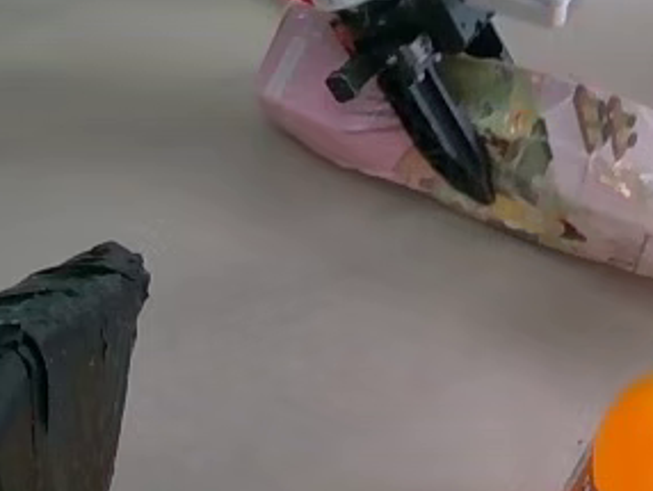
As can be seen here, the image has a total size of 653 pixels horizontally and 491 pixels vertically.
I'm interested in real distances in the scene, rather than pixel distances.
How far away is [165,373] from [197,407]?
0.058 feet

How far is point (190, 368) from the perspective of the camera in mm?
309

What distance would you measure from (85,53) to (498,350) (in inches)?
9.66

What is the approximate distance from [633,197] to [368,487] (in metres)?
0.148

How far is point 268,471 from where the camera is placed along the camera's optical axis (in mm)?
284

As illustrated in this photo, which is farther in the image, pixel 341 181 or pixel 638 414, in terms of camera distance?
pixel 341 181

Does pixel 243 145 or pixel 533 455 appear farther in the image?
pixel 243 145

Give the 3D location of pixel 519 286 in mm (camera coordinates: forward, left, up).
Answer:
(358, -77, -16)

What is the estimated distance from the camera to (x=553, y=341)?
339 mm

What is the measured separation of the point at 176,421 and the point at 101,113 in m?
0.168

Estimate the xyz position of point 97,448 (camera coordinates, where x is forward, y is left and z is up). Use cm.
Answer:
(8.6, 2.2, -1.9)

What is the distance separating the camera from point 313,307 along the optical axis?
33.6cm

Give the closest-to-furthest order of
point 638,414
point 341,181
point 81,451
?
point 81,451, point 638,414, point 341,181

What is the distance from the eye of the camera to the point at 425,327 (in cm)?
33.6

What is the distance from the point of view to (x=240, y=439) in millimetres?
291

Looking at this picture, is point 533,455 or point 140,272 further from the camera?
point 533,455

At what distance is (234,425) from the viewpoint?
29.5cm

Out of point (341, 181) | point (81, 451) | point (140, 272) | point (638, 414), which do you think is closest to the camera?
point (81, 451)

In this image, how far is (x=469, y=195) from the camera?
371mm

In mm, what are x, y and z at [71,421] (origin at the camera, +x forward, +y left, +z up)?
(79, 22, -15)

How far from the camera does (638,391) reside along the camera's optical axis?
0.686 feet

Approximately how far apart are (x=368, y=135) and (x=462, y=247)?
2.38 inches
